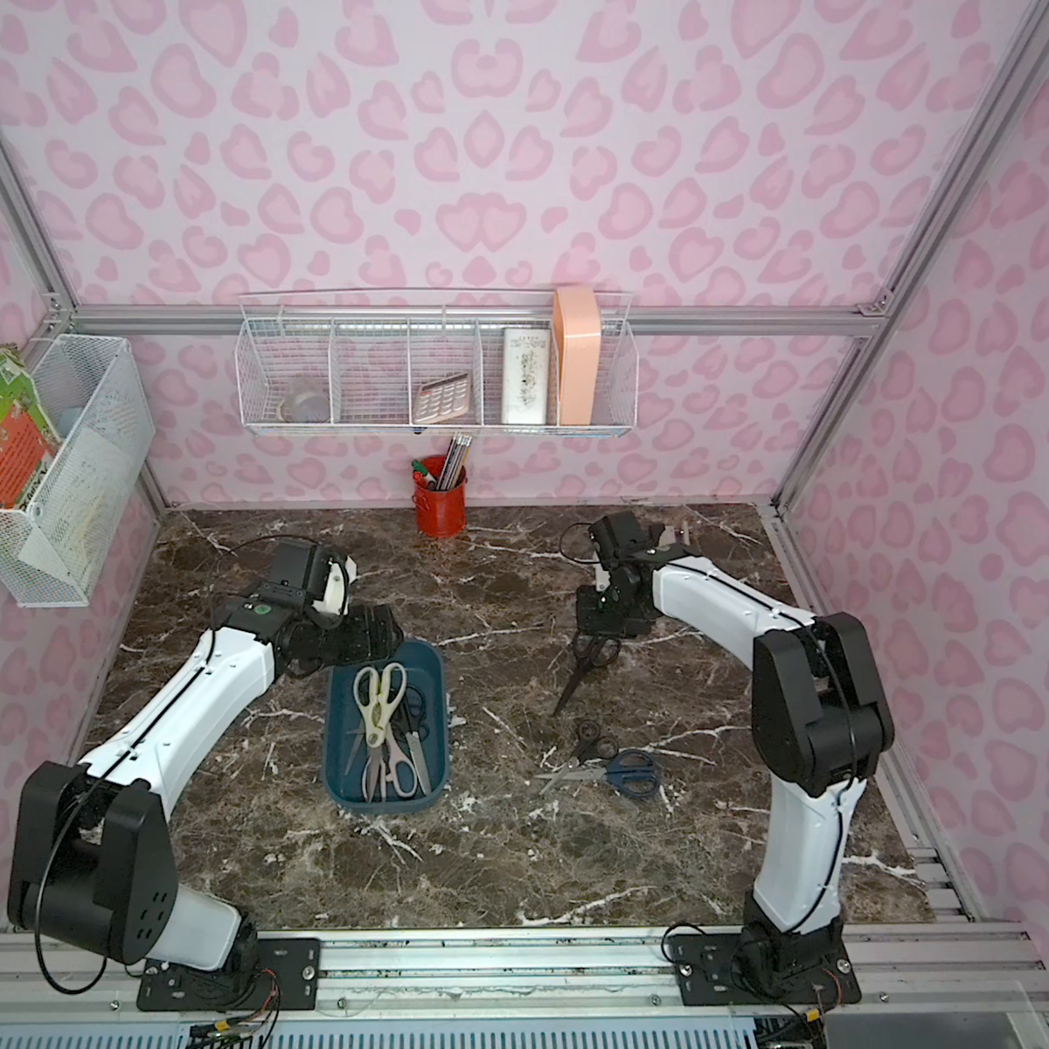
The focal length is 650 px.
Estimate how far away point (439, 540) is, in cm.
118.6
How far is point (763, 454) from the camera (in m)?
1.193
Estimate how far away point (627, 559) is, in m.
0.763
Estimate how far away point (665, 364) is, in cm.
105.8
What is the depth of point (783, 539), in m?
1.206
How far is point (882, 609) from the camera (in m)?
1.020
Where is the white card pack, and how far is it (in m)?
(525, 352), 0.934 m
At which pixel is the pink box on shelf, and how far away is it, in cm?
(578, 326), 82.6 cm
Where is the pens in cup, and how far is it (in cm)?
(456, 458), 113.9 cm
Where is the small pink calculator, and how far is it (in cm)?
(441, 399), 96.1 cm
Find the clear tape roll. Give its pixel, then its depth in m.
(301, 407), 0.945 m
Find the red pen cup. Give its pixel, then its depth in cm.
(438, 514), 117.4 cm
